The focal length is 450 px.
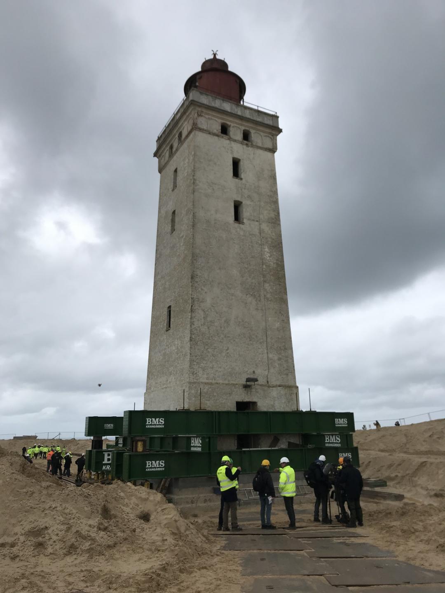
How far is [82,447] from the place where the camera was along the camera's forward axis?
2146 inches

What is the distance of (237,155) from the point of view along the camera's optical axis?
24922 mm

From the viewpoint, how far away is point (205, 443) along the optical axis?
15945 mm

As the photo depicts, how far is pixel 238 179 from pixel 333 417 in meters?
13.3

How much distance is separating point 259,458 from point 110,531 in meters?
8.65

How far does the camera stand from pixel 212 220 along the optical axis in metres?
22.4

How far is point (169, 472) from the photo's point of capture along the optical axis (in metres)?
15.2

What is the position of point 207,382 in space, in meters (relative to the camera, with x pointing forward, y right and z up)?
(19.41, -0.64, -3.76)

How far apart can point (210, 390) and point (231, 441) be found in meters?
2.32

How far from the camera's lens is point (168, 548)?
858 cm

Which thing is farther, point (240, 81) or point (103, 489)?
point (240, 81)

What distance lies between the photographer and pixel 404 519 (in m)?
12.7

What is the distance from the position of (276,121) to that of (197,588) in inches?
1004

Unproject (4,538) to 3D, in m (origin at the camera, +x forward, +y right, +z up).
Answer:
(8.30, -4.06, -4.51)

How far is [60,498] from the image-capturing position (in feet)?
31.5

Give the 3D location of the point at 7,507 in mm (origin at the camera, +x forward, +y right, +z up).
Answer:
(9016, -4356, -4264)

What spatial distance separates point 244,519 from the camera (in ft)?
46.4

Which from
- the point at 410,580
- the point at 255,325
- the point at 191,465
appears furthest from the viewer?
the point at 255,325

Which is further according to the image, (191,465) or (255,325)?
(255,325)

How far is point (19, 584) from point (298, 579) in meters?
4.42

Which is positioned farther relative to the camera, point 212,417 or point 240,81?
point 240,81

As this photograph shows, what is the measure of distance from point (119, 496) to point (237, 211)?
54.6ft

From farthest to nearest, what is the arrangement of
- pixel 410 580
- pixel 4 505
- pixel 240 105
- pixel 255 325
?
pixel 240 105 → pixel 255 325 → pixel 4 505 → pixel 410 580
